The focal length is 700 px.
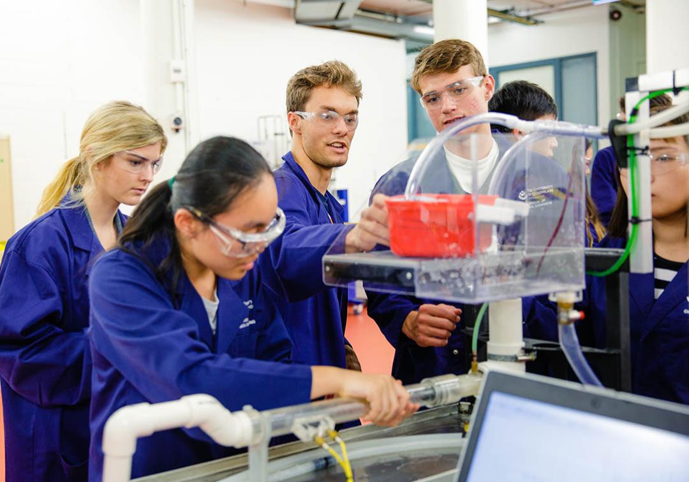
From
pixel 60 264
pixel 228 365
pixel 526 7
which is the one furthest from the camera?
pixel 526 7

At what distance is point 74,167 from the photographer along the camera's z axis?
6.73ft

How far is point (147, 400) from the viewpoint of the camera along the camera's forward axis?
4.12ft

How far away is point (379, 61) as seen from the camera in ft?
25.5

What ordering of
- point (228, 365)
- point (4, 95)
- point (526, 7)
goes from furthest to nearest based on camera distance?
point (526, 7), point (4, 95), point (228, 365)

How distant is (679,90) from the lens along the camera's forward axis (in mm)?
1024

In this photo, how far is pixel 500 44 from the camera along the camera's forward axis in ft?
30.1

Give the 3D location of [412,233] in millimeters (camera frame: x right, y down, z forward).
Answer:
(106, -11, 1086)

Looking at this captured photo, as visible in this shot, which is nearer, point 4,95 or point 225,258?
point 225,258

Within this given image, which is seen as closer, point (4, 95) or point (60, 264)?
point (60, 264)

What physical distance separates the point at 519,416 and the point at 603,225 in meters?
1.18

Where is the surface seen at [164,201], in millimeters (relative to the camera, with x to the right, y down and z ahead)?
(-343, -76, 1329)

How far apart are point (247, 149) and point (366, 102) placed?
258 inches

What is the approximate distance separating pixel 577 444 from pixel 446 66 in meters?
1.38

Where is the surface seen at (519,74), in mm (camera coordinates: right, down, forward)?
(2278, -2170, 9078)

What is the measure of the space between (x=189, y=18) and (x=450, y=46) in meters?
2.55

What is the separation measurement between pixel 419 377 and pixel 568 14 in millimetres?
7764

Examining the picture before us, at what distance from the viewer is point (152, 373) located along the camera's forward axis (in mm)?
1139

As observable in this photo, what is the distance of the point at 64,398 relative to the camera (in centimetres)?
178

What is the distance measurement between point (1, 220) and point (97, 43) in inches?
63.1

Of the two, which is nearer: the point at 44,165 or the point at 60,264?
the point at 60,264

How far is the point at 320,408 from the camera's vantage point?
1.04 metres

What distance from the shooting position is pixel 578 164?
4.11ft
